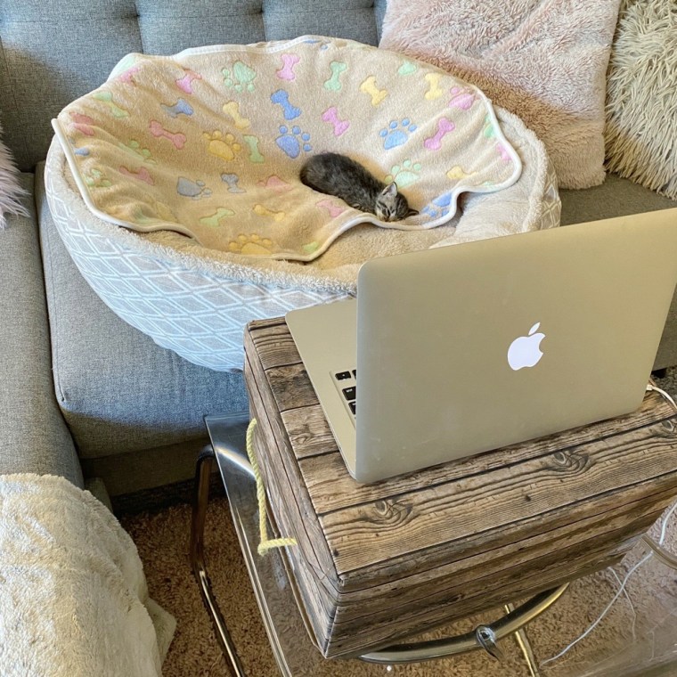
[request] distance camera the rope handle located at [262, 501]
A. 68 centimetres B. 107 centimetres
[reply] B.
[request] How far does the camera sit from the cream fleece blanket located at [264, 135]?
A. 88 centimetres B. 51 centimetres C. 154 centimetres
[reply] C.
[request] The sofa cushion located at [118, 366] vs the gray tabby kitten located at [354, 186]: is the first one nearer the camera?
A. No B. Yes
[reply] B.
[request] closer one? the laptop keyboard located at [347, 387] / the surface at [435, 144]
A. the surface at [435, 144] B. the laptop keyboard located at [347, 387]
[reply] B.
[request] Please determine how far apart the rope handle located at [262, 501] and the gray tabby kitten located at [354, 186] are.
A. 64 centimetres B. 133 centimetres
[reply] A.
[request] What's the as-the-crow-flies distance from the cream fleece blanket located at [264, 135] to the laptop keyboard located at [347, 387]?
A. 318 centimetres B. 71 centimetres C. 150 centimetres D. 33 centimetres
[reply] B.
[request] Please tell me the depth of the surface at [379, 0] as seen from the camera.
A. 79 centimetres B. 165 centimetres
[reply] B.
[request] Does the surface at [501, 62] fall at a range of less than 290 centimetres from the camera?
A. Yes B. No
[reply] A.
